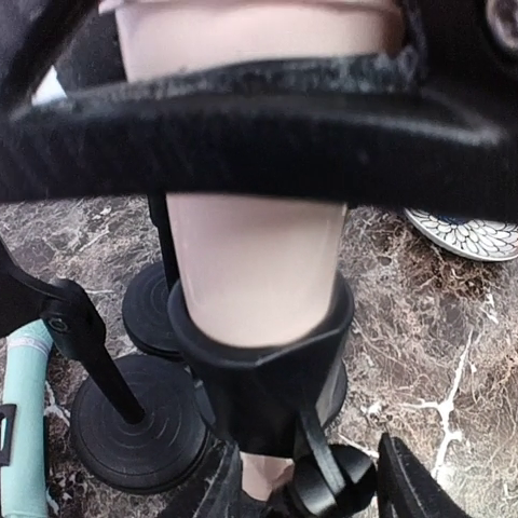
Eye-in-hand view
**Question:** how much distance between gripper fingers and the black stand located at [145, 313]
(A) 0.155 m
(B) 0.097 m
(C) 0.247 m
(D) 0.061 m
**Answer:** (C) 0.247 m

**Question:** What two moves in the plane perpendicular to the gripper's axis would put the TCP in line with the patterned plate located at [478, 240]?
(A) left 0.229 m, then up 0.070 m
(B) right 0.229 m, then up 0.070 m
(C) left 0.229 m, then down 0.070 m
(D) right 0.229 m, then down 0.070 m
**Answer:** (D) right 0.229 m, then down 0.070 m

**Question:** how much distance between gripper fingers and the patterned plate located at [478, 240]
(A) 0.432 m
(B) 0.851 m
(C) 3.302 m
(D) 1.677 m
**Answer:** (A) 0.432 m

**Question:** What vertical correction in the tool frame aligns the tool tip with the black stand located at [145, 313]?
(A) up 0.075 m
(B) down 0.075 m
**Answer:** (B) down 0.075 m

